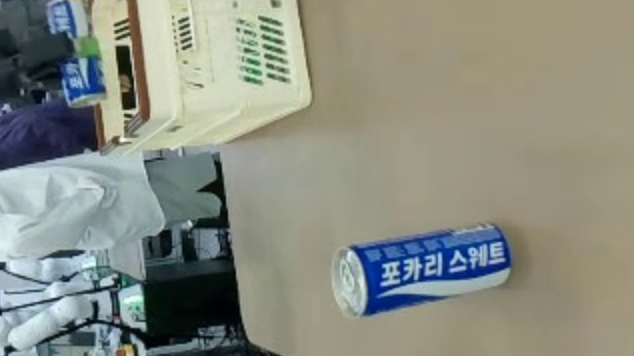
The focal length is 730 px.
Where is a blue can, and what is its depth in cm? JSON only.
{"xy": [385, 275], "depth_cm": 49.5}
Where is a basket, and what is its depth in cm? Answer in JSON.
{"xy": [199, 33], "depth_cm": 79.0}
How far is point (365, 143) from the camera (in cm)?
72.9
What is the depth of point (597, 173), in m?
0.425
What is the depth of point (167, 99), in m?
0.770
